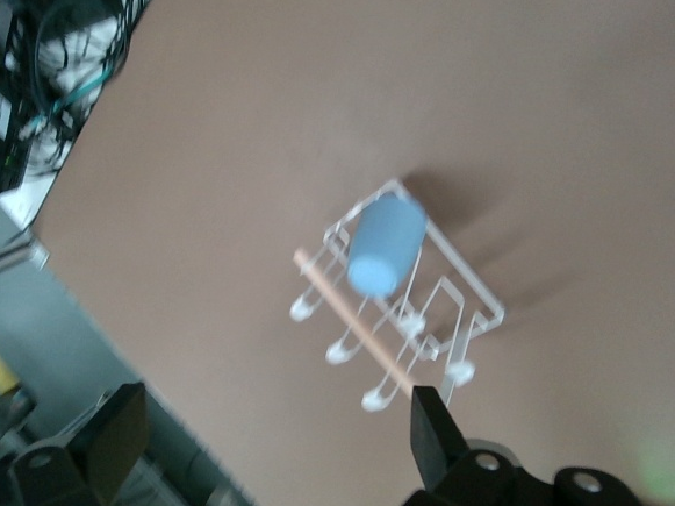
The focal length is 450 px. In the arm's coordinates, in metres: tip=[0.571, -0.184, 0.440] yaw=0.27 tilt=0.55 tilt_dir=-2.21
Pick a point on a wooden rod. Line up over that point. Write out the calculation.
Wooden rod: at (332, 296)
Where the gripper would land: (460, 153)
Offset right in the picture ≈ -0.090 m
Offset up in the picture ≈ -0.118 m
Picture right, in the arm's axes = (cos(yaw), sin(yaw)) = (cos(0.27), sin(0.27)) = (0.964, 0.267)
Picture up, in the arm's axes = (-sin(yaw), cos(yaw)) = (-0.267, 0.964)
Move = offset right * picture right + offset up * picture up = -0.090 * (0.964, 0.267) + (-0.118) * (-0.267, 0.964) = (-0.055, -0.138) m
Target = tip + move = (0.571, -0.184) + (-0.055, -0.138) = (0.516, -0.322) m
Length of the move = sqrt((-0.055)^2 + (-0.138)^2) = 0.149 m
Already lined up (within 0.02 m)? 0.149 >= 0.02, so no
